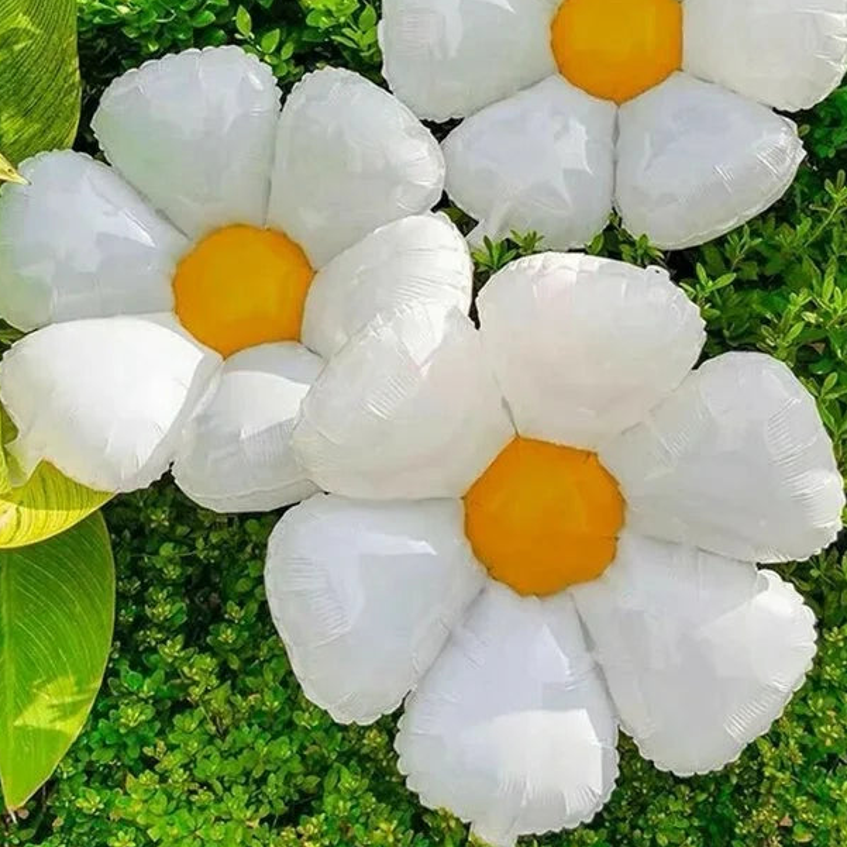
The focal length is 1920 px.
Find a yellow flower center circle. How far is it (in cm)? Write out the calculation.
Position in the image: (543, 516)
Endpoints: (464, 523), (623, 509)
Size in pixels = sqrt((623 - 464)**2 + (523 - 509)**2) = 160 px
Physical size ~ 18.2 cm
Distance = focal length * physical size / size in pixels = 1920 * 18.2 / 160 = 218.4 cm
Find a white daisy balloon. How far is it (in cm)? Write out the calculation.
Position in the image: (553, 541)
Endpoints: (337, 719), (764, 355)
Size in pixels = sqrt((764 - 337)**2 + (719 - 355)**2) = 561 px
Physical size ~ 62.8 cm
Distance = focal length * physical size / size in pixels = 1920 * 62.8 / 561 = 214.9 cm
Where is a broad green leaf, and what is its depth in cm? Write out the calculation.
Position in the image: (34, 643)
Endpoints: (17, 806), (45, 541)
Size in pixels = sqrt((45 - 17)**2 + (806 - 541)**2) = 266 px
Physical size ~ 33.6 cm
Distance = focal length * physical size / size in pixels = 1920 * 33.6 / 266 = 242.5 cm
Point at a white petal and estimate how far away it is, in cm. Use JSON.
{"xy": [512, 722], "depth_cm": 214.3}
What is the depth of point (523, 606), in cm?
220.8
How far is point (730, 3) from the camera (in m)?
2.41
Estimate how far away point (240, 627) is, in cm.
253.7
